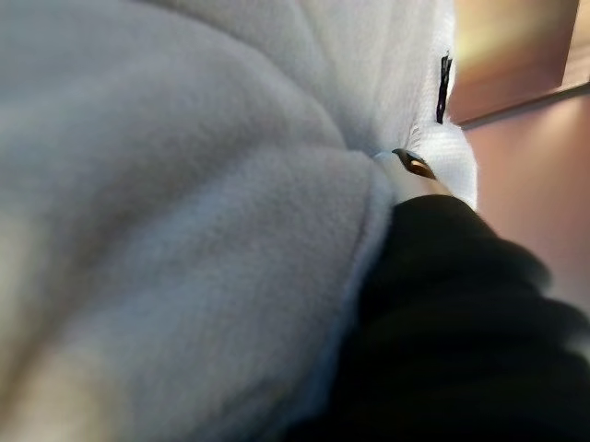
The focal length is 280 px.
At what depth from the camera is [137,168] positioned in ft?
0.16

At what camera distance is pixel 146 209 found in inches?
1.92

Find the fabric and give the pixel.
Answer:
(184, 183)
